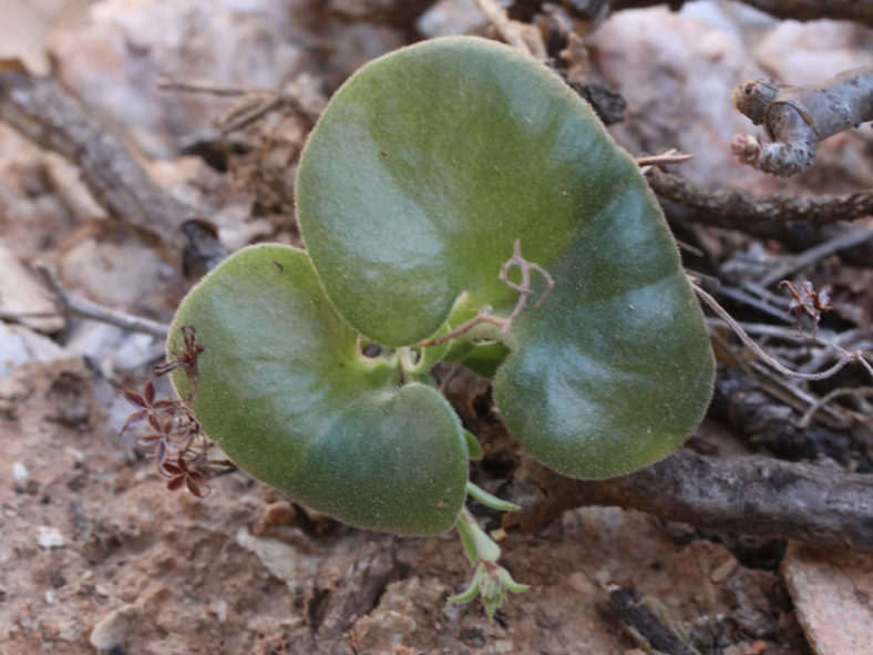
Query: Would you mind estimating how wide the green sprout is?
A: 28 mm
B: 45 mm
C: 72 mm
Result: C
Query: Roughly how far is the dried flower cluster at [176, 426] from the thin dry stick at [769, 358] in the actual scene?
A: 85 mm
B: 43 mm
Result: A
